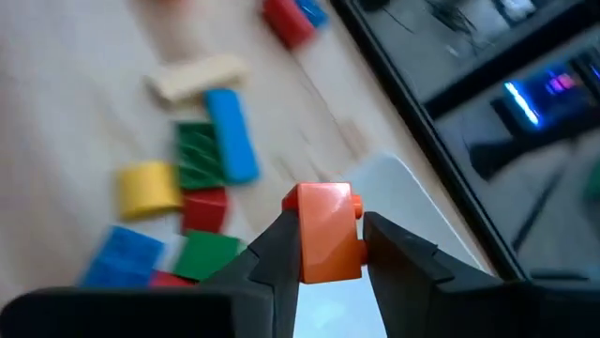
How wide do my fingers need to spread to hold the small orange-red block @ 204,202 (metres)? 0.028 m wide.
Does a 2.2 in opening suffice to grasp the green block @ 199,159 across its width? Yes
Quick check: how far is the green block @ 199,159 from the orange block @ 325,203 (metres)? Estimated: 0.138 m.
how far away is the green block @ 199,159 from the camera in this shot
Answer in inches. That's 8.3 in.
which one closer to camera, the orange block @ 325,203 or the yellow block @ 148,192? The orange block is closer to the camera.
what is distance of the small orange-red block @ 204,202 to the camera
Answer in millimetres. Approximately 203 mm.
